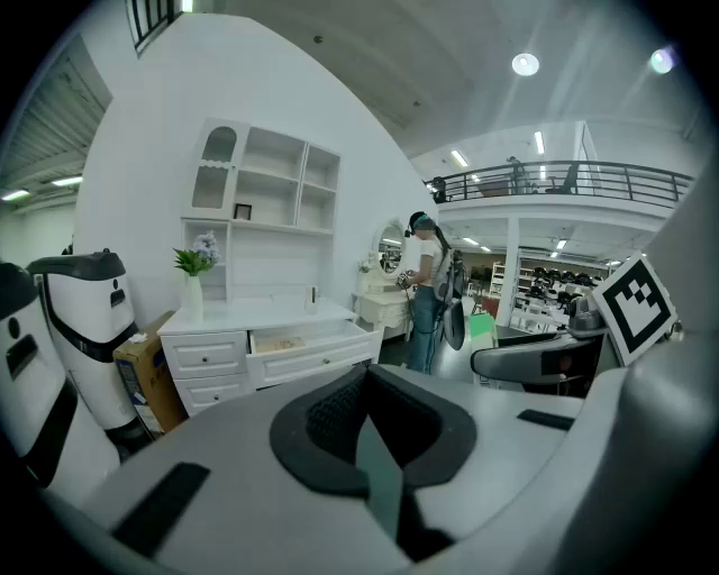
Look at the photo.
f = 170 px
Query: Along the camera's viewing axis, how much farther is the spot at pixel (x=401, y=188) than the open drawer at (x=300, y=338)?
Result: 1.19 m.
Query: how far apart the spot at pixel (x=401, y=188) and the open drawer at (x=300, y=338)
Result: 2.10 m.
Query: what is distance between the spot at pixel (x=493, y=233) and the spot at pixel (x=411, y=224)
Result: 4.28 m.
Query: What's the distance to the spot at pixel (x=227, y=289) from the camera position?
Result: 0.86 m.
Query: Does the spot at pixel (x=411, y=224) appear deeper in the image than the spot at pixel (x=454, y=152)? Yes or no?
Result: No.
Query: What's the range from the camera to the spot at pixel (x=238, y=258)?
Result: 1.06 m.
Query: Could you estimate how far the spot at pixel (x=493, y=233) is from the camera?
Result: 4.07 m.
Query: how far away is the spot at pixel (x=208, y=302) from the camera in this shot
Result: 0.84 m.
